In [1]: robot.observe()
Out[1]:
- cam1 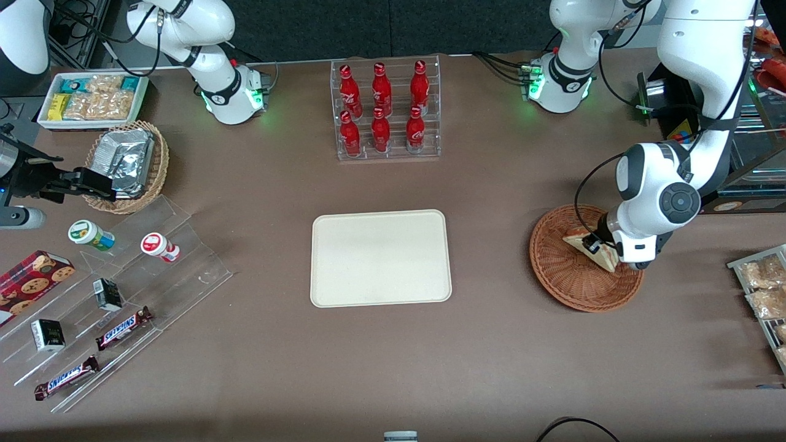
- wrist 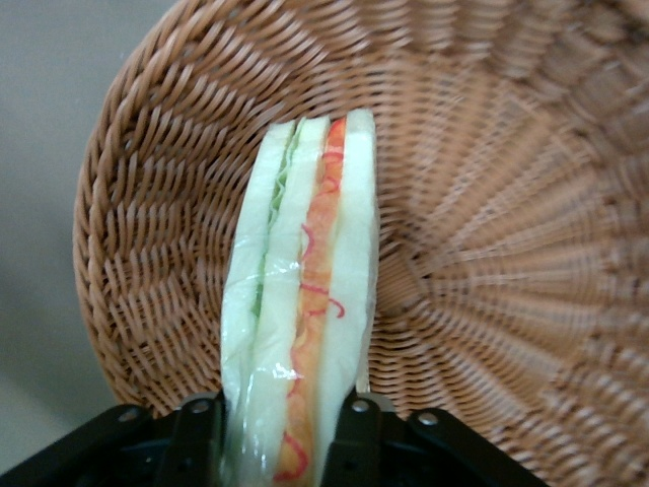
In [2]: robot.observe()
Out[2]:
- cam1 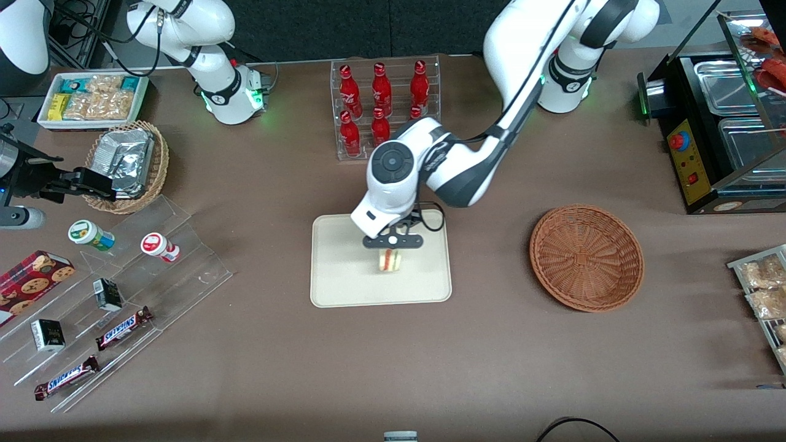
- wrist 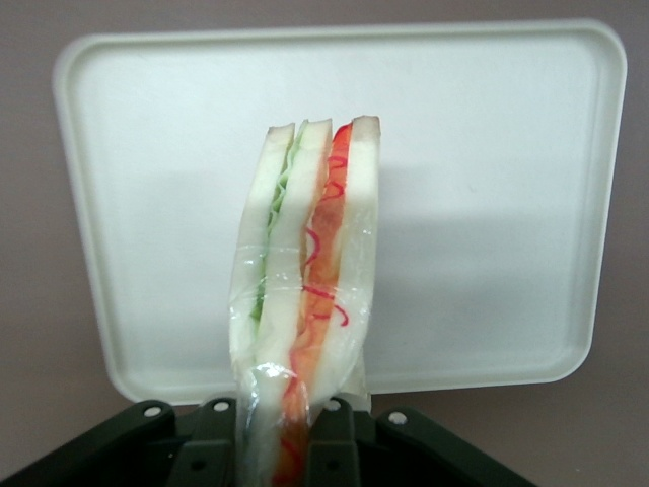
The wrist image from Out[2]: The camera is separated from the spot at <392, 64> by 26.5 centimeters.
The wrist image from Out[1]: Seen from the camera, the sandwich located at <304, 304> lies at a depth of 12.7 centimeters.
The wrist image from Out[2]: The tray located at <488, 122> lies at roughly 27.6 centimeters from the camera.
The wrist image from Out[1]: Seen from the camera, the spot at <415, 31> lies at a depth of 17.0 centimeters.
